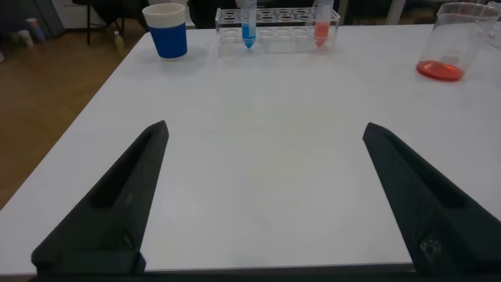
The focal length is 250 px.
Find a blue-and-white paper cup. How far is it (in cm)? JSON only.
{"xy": [164, 15], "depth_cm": 43.7}
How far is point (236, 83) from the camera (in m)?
0.434
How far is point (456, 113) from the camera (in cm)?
36.5
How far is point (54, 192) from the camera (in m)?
0.272
